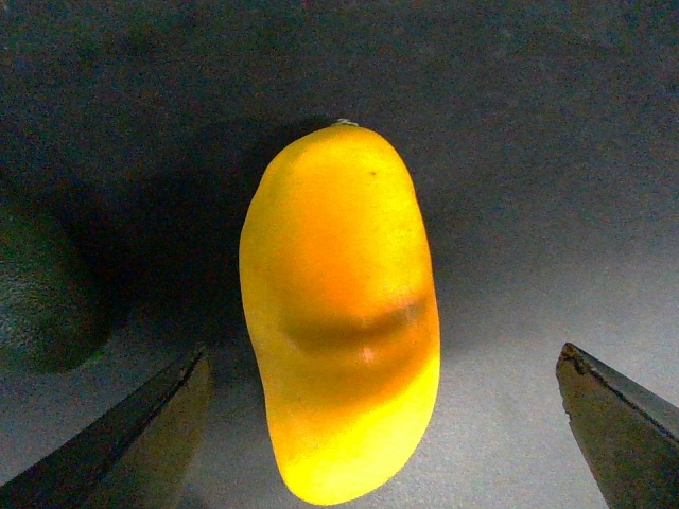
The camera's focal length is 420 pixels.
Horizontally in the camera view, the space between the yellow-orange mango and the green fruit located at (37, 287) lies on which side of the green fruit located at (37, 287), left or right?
right
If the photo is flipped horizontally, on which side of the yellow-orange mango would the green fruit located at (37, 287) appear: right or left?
right
